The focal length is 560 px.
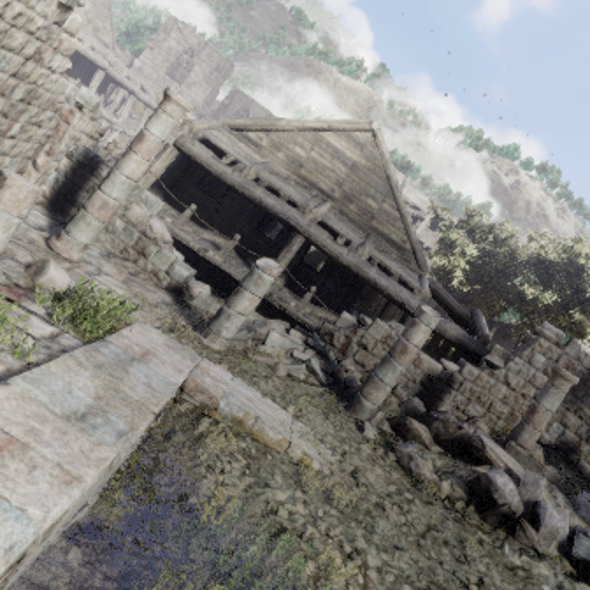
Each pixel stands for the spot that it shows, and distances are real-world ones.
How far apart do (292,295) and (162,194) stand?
534 centimetres

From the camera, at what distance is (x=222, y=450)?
328 inches

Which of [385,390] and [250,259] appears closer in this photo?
[385,390]

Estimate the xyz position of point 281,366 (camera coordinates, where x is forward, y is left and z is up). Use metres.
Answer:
(12.48, 0.19, -1.51)

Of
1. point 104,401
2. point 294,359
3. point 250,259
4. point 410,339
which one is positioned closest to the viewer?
point 104,401

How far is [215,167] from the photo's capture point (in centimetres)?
1675

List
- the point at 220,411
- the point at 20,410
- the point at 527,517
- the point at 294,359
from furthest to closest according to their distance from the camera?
the point at 294,359
the point at 527,517
the point at 220,411
the point at 20,410

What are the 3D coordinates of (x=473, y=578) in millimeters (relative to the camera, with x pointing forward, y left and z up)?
(8146, -2636, -4109)

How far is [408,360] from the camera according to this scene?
470 inches

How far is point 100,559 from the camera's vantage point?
17.7ft

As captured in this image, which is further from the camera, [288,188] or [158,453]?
[288,188]

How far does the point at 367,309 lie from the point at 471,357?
47.5ft

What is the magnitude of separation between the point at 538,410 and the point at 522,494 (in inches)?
92.8

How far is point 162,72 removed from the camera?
46838 mm

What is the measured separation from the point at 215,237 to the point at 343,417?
8.20 meters

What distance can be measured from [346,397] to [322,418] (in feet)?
5.29

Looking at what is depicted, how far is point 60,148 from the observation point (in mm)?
14149

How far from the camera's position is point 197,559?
20.0 feet

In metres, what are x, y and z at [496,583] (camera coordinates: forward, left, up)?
(8.37, -3.06, -4.33)

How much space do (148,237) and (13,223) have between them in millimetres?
6038

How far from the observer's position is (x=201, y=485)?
7.36 meters

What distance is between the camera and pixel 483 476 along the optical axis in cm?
1023

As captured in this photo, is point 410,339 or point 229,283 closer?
point 410,339
